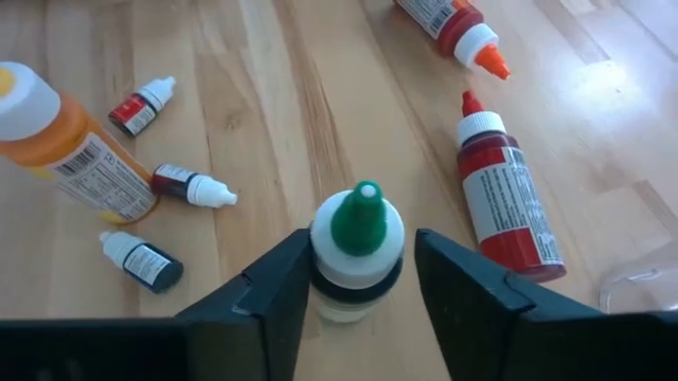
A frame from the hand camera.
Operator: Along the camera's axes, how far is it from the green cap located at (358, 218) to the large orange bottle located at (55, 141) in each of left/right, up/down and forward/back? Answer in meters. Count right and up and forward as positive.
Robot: (-0.12, 0.03, 0.05)
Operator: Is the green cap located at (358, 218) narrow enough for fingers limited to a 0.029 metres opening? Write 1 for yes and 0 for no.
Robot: 1
